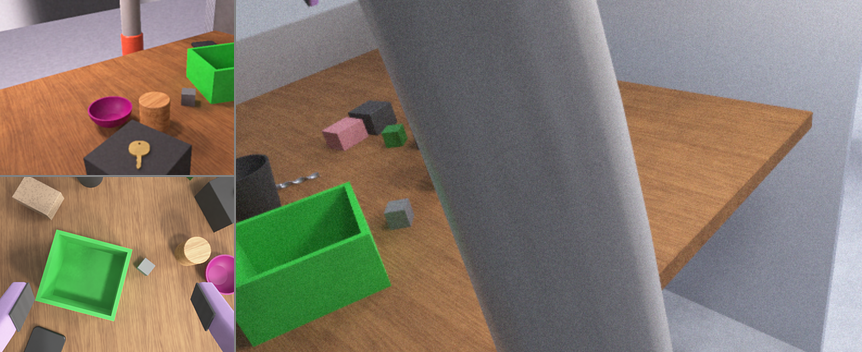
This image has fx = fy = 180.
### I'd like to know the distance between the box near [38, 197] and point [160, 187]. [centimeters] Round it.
Approximately 29 cm

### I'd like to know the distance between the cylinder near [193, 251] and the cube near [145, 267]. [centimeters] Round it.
Approximately 10 cm

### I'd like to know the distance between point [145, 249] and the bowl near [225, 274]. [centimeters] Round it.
Approximately 20 cm

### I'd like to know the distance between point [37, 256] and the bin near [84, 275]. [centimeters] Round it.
Approximately 12 cm

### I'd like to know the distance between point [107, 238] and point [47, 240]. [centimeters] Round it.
Approximately 14 cm

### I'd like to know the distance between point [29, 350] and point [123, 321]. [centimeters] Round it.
Approximately 22 cm

